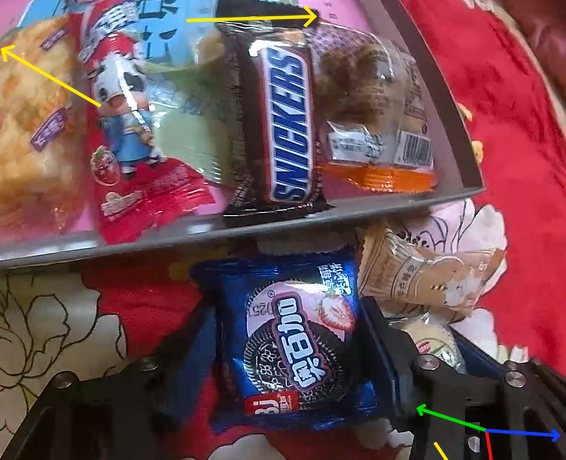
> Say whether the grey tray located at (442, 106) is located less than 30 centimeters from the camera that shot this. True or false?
True.
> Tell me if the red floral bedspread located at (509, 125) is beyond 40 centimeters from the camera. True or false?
False.
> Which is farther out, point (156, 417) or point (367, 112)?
Point (367, 112).
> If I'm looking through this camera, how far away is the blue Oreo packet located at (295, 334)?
10.1 centimeters.
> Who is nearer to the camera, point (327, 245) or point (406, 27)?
Point (327, 245).
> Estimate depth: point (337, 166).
10.1 centimeters.
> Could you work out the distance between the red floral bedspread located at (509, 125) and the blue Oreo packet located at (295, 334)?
26.7 centimeters.
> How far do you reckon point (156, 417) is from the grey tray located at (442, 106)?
17.2 centimeters.
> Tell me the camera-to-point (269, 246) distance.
11.3 centimeters.
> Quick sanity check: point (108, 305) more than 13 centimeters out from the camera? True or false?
False.
